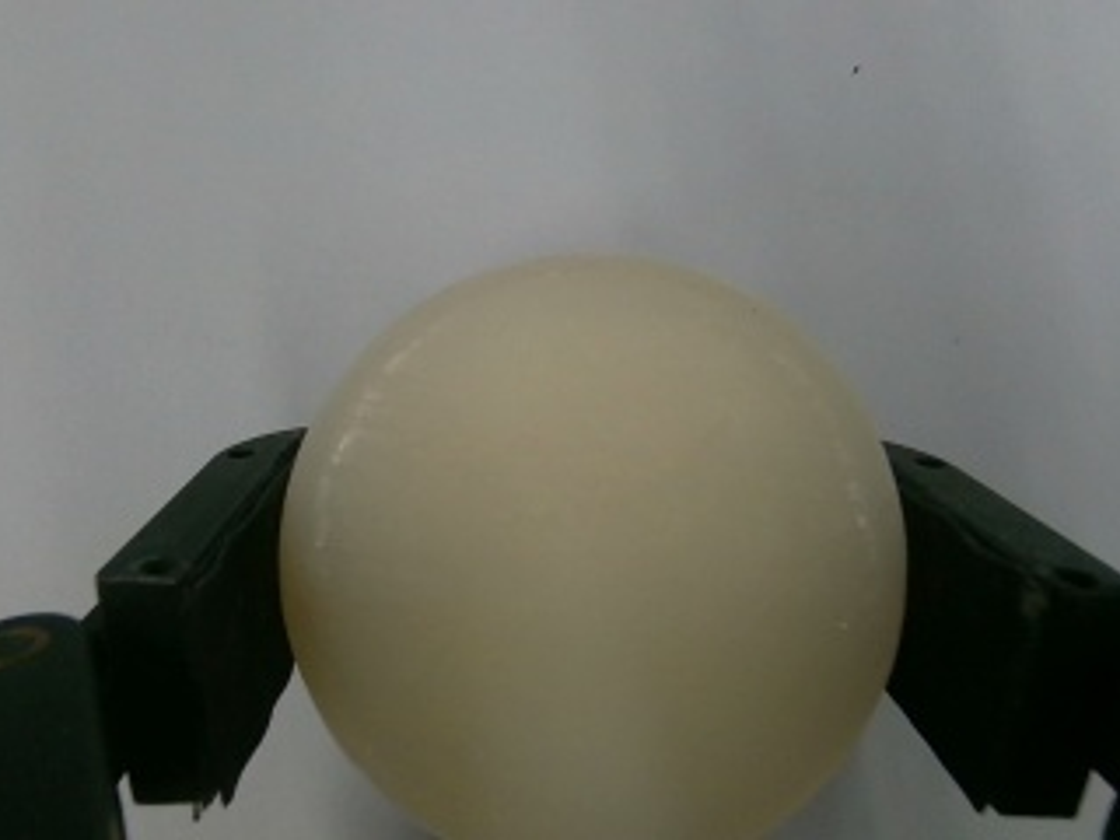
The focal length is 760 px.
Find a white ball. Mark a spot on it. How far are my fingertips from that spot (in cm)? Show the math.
Where the fingertips would meet: pixel (555, 478), depth ≈ 11.2 cm
White ball: pixel (593, 533), depth ≈ 6.8 cm
Ahead = object depth - fingertip depth = 6.8 - 11.2 = -4.4 cm
Right of the fingertips ≈ 0.0 cm
Down from the fingertips ≈ 0.2 cm
Straight-line distance = √(ahead² + right² + down²) = √((-4.4)² + 0.0² + 0.2²) = 4.4 cm
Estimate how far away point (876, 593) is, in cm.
7.0
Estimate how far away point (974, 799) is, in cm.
6.9
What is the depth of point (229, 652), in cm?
7.0
